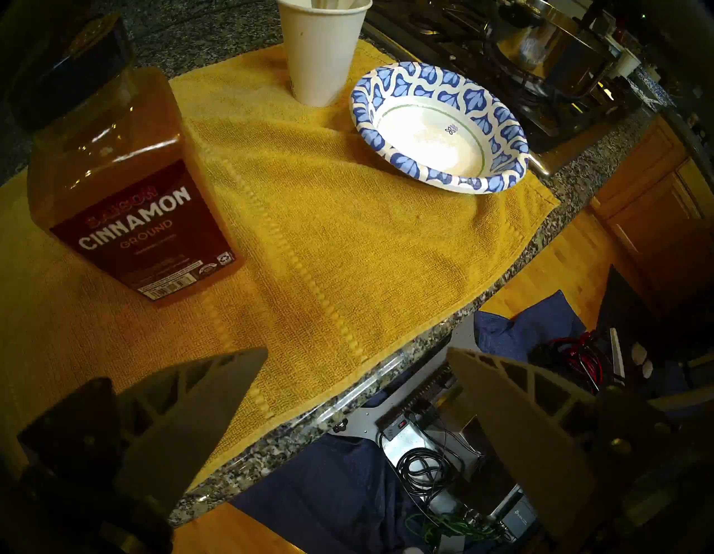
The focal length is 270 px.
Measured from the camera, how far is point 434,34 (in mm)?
373

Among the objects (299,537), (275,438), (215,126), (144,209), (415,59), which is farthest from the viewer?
(299,537)

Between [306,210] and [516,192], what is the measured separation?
219mm

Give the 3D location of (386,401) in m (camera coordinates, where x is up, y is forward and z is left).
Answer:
(-0.427, 0.911, -0.105)

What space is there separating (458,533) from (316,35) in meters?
1.235

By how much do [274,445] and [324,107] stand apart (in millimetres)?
321

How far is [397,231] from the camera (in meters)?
0.235

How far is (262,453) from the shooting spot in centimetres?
16.6

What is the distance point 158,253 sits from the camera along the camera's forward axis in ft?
0.434

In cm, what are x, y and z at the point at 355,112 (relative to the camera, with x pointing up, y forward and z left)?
(14.2, 22.3, 0.1)

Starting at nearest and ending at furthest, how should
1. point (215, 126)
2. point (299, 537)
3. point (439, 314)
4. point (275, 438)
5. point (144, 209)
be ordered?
point (144, 209)
point (275, 438)
point (439, 314)
point (215, 126)
point (299, 537)

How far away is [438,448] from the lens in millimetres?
850

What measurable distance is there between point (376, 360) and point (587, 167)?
407mm

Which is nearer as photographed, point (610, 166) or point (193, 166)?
point (193, 166)

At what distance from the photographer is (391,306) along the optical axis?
0.210 m

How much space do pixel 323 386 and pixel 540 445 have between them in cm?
14.3

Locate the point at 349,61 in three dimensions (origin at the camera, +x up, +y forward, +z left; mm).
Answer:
(220, 250, 7)

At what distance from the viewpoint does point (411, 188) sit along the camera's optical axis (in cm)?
25.2

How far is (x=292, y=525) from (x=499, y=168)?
1.117 m

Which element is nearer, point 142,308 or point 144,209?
point 144,209

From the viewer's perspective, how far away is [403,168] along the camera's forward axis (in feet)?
0.689

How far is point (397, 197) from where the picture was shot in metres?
0.247

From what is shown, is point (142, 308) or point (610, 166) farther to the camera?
point (610, 166)
